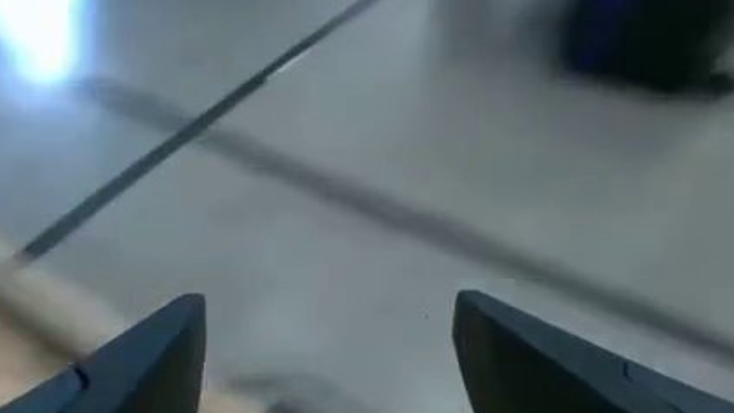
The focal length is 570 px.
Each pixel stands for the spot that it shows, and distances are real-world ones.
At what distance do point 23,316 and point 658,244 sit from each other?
1.873 metres

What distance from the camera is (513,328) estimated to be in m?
0.098

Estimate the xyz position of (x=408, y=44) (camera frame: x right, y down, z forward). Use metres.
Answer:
(0.183, -0.754, 2.728)

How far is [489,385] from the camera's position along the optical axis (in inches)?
4.22

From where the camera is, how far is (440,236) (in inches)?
72.33

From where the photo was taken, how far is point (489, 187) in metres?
2.028

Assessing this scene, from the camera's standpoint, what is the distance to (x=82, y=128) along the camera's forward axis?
2.083 meters

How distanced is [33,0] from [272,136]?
173.2cm

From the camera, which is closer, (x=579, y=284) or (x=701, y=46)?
(x=579, y=284)

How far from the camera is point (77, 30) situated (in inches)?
102.79

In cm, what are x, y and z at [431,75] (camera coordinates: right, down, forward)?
(26.7, -56.5, 254.6)

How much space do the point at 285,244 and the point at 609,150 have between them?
1276mm

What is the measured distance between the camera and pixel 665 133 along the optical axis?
2.333 m

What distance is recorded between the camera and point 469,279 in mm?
1719

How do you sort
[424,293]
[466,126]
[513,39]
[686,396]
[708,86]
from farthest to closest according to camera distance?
[513,39], [708,86], [466,126], [424,293], [686,396]

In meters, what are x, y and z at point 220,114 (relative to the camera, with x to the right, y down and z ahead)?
(-0.586, -0.369, 2.225)

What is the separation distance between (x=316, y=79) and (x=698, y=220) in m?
1.491

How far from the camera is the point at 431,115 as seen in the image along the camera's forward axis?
2.325 m

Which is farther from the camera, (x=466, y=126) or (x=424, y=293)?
(x=466, y=126)

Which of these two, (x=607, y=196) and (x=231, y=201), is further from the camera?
(x=607, y=196)

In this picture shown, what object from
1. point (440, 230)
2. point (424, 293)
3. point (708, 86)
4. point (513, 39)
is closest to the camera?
point (424, 293)

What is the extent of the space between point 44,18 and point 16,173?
121.4 cm

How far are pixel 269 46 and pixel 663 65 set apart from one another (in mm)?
1632
